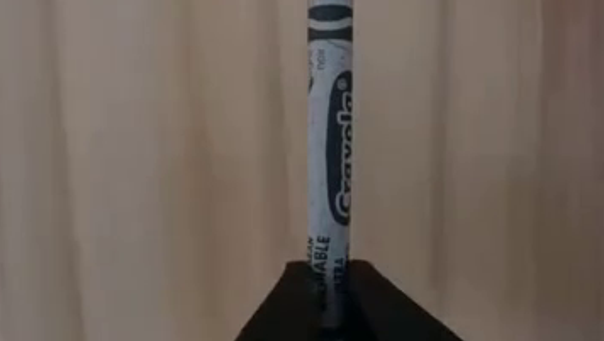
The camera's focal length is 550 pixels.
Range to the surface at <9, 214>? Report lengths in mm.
139mm

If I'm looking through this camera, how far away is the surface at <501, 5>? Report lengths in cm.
12.7cm

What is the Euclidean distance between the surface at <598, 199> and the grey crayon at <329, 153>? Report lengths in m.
0.072m

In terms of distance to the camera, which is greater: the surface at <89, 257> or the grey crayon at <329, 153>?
the surface at <89, 257>

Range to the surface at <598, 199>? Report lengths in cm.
12.9cm

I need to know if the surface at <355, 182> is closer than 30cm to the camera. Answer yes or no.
yes

